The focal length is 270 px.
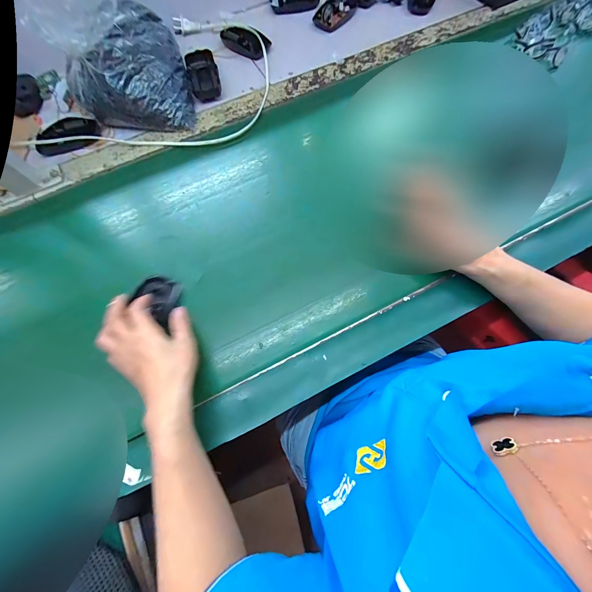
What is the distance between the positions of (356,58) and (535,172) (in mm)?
571

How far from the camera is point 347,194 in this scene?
83.0cm

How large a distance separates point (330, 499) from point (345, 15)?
2.658 ft

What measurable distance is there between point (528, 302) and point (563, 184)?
2.132ft

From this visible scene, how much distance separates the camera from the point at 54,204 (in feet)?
1.473

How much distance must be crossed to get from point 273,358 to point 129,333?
0.338 metres

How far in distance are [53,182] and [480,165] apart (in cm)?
97.0

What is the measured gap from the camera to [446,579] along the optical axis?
11.4 cm

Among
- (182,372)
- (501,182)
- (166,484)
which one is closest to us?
(166,484)

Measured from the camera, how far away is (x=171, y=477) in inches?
9.76

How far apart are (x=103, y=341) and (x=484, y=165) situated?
95.8cm

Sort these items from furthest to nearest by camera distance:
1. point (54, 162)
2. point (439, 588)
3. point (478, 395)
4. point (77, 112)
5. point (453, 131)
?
point (453, 131) > point (77, 112) > point (54, 162) > point (478, 395) > point (439, 588)

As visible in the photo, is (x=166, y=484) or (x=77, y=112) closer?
(x=166, y=484)

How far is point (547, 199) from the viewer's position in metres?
0.735

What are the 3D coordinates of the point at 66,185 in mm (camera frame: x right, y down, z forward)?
(-374, -180, 438)

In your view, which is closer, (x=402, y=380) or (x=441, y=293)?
(x=402, y=380)

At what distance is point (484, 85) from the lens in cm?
55.7

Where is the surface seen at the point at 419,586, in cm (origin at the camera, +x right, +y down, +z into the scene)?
(5.2, 12.3, 11.3)

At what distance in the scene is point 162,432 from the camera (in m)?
0.260

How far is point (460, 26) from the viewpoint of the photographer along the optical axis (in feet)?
1.753

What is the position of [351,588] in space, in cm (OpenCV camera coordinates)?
(2.7, 14.4, 13.2)

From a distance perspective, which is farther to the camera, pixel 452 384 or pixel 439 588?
pixel 452 384

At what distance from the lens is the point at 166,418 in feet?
0.859
